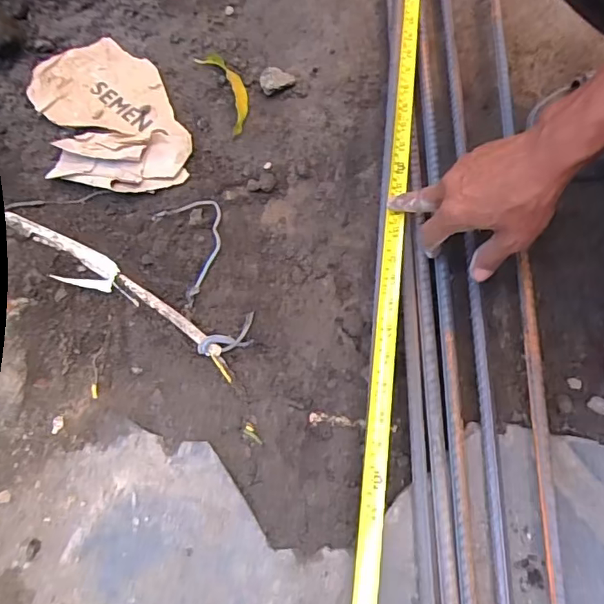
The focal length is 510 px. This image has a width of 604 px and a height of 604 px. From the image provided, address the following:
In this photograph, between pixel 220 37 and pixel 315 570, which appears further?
pixel 220 37

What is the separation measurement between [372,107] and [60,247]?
1.220ft

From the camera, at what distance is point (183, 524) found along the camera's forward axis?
1.411 feet

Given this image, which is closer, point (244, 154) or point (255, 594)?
point (255, 594)

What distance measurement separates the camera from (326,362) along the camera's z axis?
19.95 inches

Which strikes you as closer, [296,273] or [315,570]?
[315,570]

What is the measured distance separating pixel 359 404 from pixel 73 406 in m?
0.260

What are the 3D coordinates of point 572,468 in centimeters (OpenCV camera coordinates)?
(22.9, 14.1, 43.5)

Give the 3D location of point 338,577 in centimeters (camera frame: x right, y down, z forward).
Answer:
(3.0, 22.4, 41.8)

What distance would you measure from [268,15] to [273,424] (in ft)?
1.659

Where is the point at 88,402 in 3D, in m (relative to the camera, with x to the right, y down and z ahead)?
(-0.190, 0.090, 0.458)

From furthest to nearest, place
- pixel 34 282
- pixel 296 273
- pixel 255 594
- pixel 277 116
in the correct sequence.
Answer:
pixel 277 116 > pixel 296 273 > pixel 34 282 > pixel 255 594

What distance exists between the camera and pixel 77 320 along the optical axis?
475 mm

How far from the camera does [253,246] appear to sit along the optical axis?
534 mm

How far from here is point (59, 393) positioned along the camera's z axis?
1.487 feet

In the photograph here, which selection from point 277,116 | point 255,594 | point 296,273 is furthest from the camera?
point 277,116

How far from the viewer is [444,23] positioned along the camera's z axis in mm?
614

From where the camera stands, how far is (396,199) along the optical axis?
0.492 m

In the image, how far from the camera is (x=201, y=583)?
1.368 ft

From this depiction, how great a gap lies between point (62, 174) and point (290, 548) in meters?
0.425

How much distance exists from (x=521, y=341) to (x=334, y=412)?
192 mm

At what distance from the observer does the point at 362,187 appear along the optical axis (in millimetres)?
560

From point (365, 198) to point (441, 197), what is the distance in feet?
0.466
